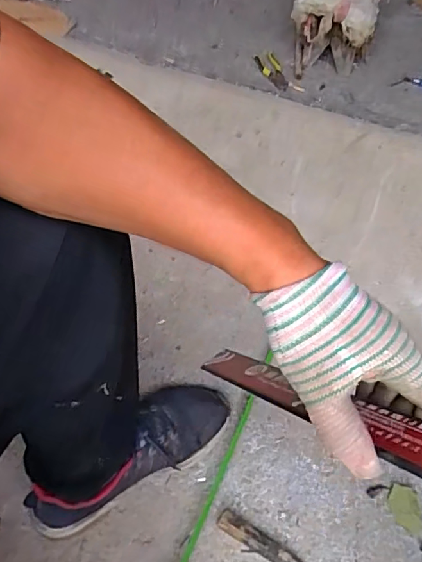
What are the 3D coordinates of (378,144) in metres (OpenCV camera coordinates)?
(0.387, -0.318, 1.051)

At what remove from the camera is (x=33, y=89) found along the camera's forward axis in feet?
0.885

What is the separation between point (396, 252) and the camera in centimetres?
90.7

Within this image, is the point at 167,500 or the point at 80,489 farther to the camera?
the point at 167,500

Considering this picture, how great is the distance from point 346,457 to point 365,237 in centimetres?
72.3

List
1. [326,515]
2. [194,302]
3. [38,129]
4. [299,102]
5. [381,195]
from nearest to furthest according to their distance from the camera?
[38,129]
[326,515]
[194,302]
[381,195]
[299,102]

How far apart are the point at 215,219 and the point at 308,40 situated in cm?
121.5

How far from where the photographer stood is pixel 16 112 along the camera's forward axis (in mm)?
272

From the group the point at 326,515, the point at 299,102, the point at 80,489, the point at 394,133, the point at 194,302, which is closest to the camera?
the point at 80,489

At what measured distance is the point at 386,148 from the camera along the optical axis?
104.2 cm

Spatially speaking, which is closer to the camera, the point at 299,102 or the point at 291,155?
the point at 291,155

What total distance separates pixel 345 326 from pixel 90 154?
180 mm

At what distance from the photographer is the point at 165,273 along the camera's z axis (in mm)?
918

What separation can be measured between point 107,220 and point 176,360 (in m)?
0.536

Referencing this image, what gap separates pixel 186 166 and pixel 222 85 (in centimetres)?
113.5

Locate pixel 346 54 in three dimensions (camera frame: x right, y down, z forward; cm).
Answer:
(39.0, -65.7, 130.5)

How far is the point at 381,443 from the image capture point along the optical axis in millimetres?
289

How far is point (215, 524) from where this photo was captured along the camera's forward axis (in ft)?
2.233

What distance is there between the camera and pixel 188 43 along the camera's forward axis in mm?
1497

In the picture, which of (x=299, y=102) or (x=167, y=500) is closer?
(x=167, y=500)

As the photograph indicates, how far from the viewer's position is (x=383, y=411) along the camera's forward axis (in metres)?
0.323

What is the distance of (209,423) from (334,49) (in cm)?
109.9

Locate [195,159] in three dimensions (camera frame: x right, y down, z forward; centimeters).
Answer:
(-0.9, -7.8, 30.4)
